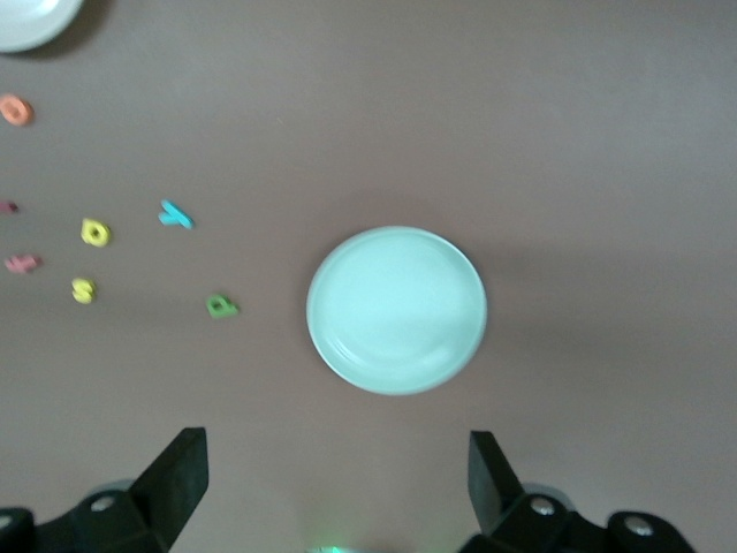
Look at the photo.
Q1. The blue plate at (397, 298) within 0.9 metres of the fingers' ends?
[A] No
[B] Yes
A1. B

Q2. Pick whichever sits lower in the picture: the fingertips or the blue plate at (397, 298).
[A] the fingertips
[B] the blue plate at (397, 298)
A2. A

